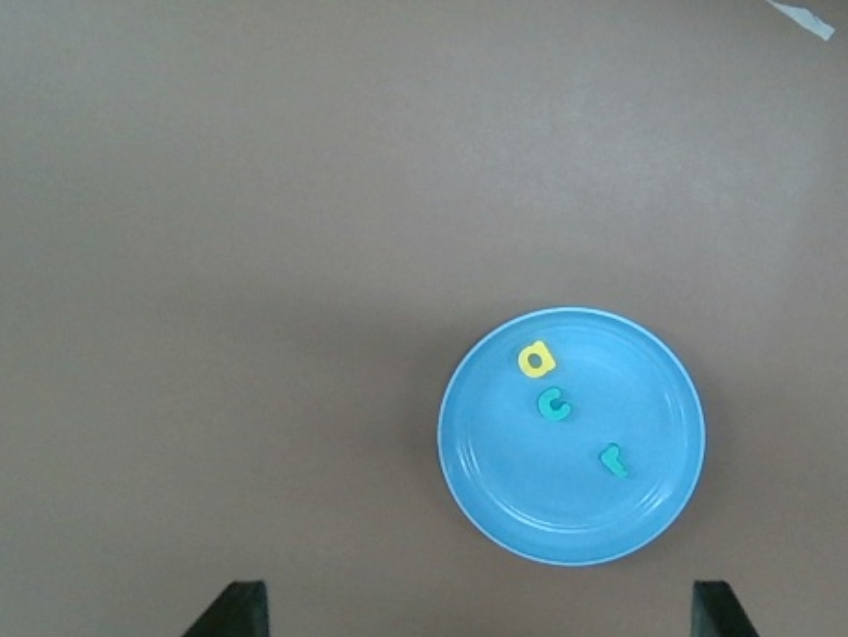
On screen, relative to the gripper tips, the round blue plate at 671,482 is higher.
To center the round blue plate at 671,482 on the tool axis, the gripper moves 11.8 cm right and 9.0 cm down.
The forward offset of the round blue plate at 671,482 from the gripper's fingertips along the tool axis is 37.4 cm.
